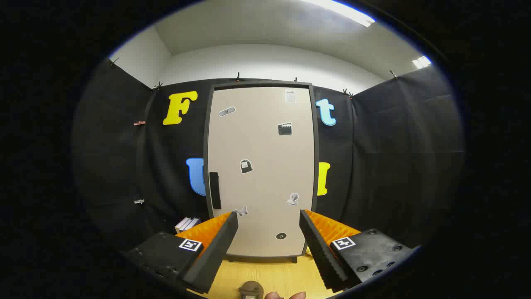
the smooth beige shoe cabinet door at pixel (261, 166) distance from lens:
430 millimeters
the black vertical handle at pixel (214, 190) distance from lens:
430 millimeters
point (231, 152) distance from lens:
432 millimeters
